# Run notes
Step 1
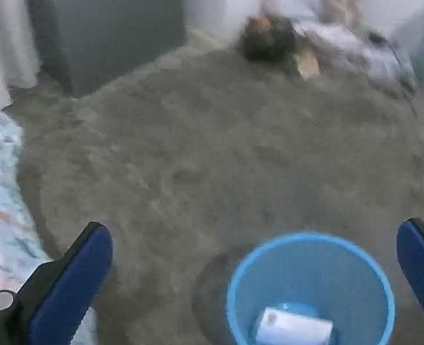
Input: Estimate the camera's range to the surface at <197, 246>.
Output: 0.755 m
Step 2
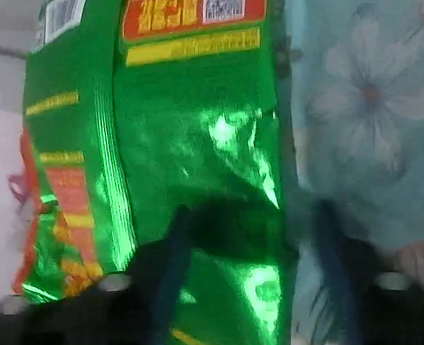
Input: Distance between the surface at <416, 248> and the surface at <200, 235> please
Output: 0.068 m
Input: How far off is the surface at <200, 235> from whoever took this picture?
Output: 0.119 m
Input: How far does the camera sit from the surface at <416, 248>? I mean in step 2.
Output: 0.084 m
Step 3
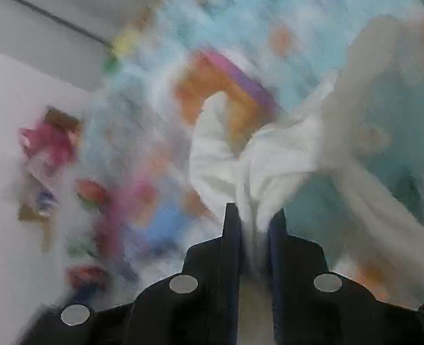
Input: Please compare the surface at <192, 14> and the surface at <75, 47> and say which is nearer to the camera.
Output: the surface at <192, 14>
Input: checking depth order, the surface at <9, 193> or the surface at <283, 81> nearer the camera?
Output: the surface at <283, 81>
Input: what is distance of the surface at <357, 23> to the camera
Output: 0.170 m
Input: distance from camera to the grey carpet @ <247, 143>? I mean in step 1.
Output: 0.978 m
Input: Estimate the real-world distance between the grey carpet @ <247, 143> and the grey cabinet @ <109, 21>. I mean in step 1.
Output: 0.688 m
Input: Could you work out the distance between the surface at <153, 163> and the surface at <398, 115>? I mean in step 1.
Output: 0.801 m
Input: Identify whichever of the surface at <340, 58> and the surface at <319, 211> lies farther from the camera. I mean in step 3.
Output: the surface at <340, 58>
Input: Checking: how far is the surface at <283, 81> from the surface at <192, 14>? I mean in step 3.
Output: 0.186 m
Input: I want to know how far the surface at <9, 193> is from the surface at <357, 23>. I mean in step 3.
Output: 1.628 m
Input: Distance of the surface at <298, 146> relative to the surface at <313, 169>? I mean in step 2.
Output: 0.011 m
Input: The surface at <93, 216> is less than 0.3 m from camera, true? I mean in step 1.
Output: no
